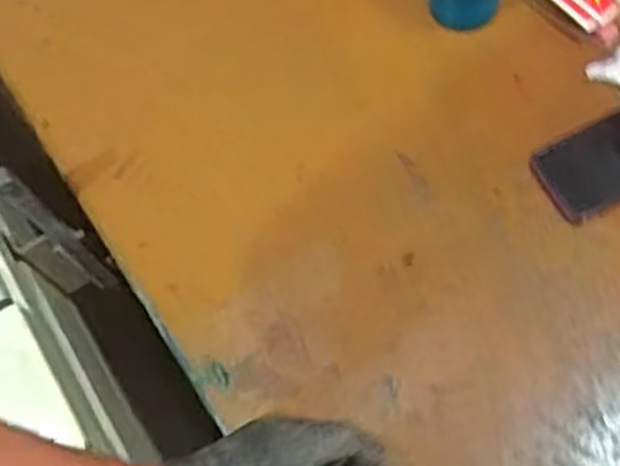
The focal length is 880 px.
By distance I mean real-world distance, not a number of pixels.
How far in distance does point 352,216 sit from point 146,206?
7.74 inches

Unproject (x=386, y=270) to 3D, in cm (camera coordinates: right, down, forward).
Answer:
(6.6, 3.1, 76.2)

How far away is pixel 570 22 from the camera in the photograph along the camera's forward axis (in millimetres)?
824

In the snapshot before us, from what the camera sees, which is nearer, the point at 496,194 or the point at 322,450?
the point at 322,450

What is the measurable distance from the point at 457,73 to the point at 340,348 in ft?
0.918

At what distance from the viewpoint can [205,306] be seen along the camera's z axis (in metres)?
0.786

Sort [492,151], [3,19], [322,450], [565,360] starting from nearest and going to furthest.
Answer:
[322,450] → [565,360] → [492,151] → [3,19]

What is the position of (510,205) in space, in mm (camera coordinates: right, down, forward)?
(175, -24, 761)

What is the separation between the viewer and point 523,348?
71.6 centimetres

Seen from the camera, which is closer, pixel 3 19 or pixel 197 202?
pixel 197 202

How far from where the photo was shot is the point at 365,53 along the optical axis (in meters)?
0.880

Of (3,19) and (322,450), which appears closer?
(322,450)

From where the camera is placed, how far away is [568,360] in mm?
705

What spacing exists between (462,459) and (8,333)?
37.3 centimetres

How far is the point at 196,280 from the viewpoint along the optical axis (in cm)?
80.0

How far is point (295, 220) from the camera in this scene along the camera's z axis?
31.26 inches

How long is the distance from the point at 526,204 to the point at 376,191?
13.3 centimetres

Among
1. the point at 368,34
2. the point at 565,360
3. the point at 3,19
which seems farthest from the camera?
the point at 3,19

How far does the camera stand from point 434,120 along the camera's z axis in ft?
2.624

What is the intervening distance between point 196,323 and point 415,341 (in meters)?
0.188

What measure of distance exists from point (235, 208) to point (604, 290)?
13.20 inches

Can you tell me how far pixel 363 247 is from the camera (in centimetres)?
77.3

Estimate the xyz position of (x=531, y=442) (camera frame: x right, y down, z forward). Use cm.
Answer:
(17.2, 16.3, 69.0)
